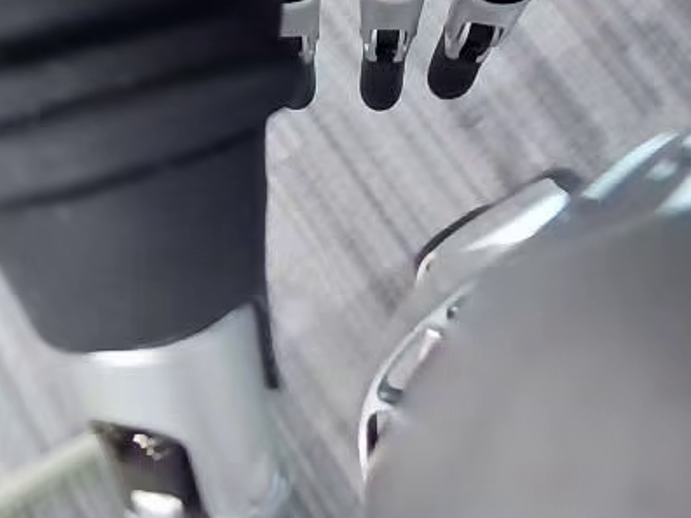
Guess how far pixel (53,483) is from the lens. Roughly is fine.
approximately 0.70 m
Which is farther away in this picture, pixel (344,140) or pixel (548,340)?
pixel (344,140)
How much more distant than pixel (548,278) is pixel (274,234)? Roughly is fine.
approximately 0.52 m
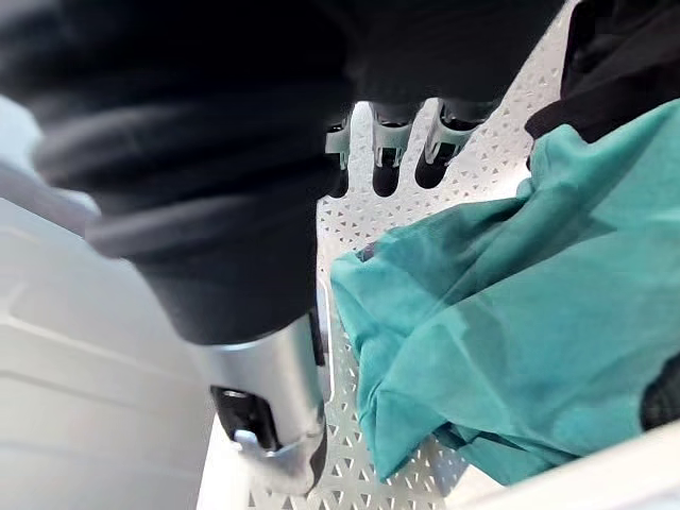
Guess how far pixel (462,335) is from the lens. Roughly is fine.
approximately 0.12 m
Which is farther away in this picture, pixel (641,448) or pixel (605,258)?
pixel (605,258)
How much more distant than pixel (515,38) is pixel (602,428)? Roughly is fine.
approximately 0.04 m
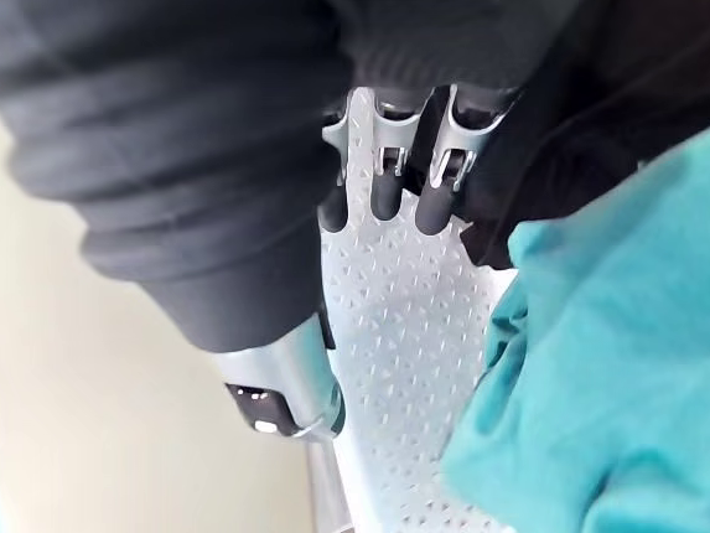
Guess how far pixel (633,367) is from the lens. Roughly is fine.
approximately 0.08 m
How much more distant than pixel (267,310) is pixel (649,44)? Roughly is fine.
approximately 0.03 m
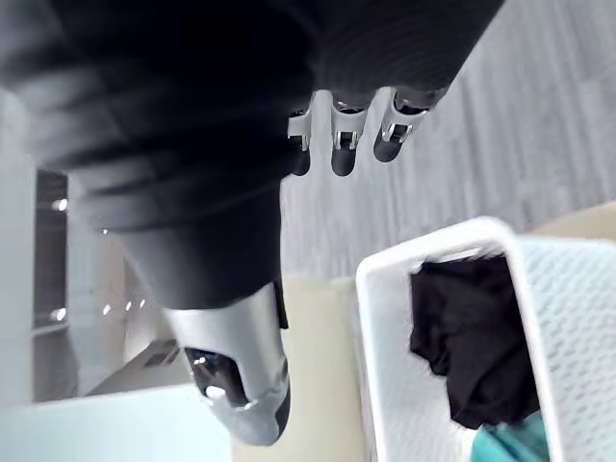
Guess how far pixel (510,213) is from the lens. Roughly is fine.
approximately 0.74 m
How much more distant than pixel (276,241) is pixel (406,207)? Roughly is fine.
approximately 1.08 m
